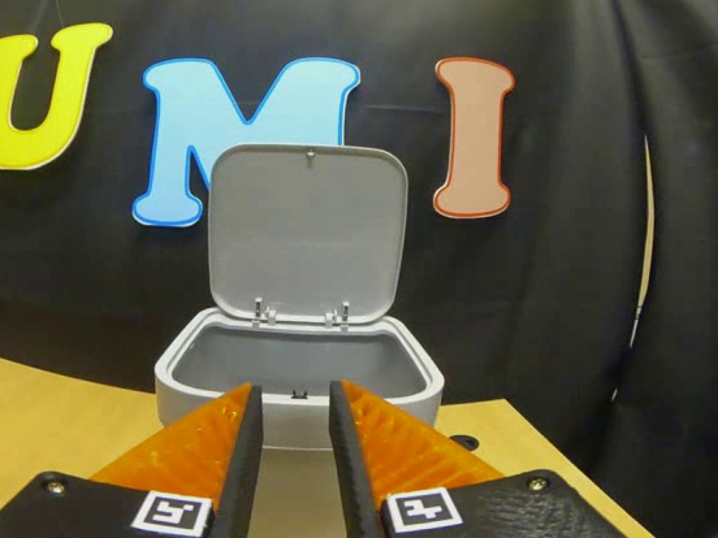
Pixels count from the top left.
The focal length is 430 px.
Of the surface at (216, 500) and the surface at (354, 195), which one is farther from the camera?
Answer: surface at (354, 195)
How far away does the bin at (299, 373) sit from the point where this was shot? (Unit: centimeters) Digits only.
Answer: 43.2
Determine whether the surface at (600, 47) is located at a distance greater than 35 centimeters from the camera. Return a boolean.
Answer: true
